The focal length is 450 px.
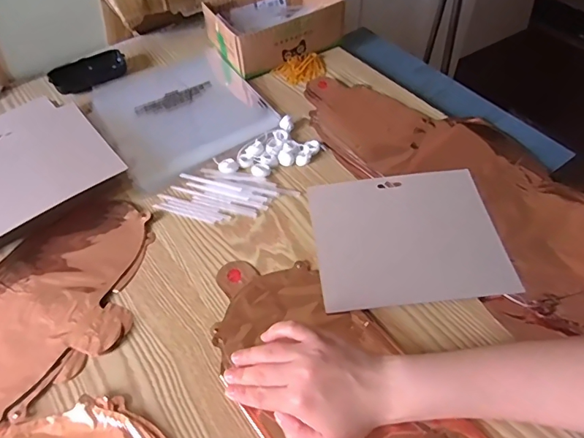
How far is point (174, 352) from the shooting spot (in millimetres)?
426

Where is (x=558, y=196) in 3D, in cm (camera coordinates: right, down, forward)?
(30.9, -2.7, 53.6)

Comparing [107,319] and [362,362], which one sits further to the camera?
[107,319]

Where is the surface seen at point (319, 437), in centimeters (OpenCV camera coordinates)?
(2.1, 16.9, 35.7)

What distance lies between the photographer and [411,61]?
72.2 centimetres

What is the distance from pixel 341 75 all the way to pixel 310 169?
197 mm

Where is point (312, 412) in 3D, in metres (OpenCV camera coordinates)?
(0.016, 0.150, 0.357)

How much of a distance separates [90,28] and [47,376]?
67.2 cm

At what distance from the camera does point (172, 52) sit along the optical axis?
2.456 ft

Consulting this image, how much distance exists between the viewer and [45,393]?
405 mm

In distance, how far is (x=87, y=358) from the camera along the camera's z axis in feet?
1.39

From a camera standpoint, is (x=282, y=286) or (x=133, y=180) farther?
(x=133, y=180)

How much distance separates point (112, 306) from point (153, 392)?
0.10 meters

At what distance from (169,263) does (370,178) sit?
25.4 centimetres

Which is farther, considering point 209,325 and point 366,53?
point 366,53

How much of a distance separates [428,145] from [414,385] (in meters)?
0.32

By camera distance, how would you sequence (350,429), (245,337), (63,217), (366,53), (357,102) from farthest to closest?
(366,53), (357,102), (63,217), (245,337), (350,429)

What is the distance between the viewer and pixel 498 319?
0.45 m

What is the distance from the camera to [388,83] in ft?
2.18

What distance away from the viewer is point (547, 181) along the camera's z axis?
552 mm

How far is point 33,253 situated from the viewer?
1.612ft

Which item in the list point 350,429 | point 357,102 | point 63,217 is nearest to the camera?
point 350,429

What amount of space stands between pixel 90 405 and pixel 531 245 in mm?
454
